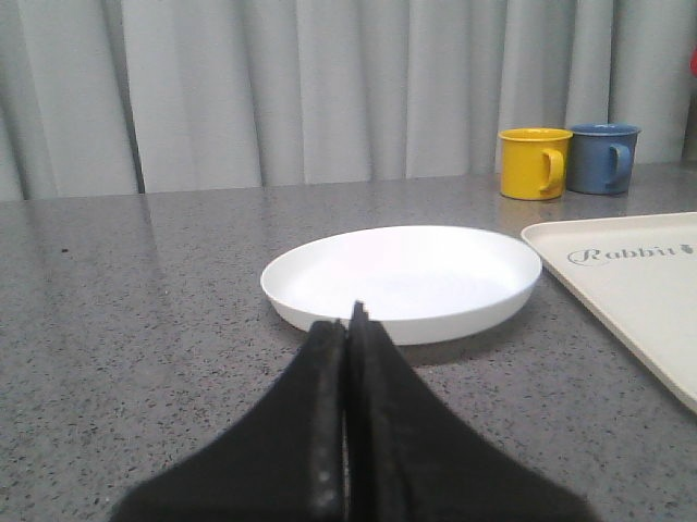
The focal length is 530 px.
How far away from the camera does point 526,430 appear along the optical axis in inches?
9.48

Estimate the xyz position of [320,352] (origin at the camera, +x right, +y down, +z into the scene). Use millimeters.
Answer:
(-5, 22, 101)

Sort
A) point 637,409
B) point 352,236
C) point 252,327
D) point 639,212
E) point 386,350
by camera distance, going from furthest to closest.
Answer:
point 639,212, point 352,236, point 252,327, point 637,409, point 386,350

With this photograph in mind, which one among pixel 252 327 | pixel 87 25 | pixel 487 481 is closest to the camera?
pixel 487 481

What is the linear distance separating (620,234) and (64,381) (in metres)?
0.43

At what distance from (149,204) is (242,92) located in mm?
177

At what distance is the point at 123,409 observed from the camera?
270 millimetres

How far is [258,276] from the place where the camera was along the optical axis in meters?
0.42

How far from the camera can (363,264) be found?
0.42 meters

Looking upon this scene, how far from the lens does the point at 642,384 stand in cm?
26.8

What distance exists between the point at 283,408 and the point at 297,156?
63.8 centimetres

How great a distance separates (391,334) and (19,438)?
188mm

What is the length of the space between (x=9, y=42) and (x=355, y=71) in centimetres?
40.8

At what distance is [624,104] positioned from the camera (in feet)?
2.33

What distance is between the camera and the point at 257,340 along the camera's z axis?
326 mm

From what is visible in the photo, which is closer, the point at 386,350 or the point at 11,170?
the point at 386,350

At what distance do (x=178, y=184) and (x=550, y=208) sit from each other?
0.45 meters

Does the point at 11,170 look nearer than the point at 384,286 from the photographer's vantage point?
No

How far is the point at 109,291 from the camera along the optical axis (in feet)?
1.34

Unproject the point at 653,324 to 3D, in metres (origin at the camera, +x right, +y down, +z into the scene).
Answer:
(0.179, 0.052, 0.317)

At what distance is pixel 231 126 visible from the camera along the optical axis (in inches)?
26.38

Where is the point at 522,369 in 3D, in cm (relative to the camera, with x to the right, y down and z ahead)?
(9.2, 7.0, 28.6)
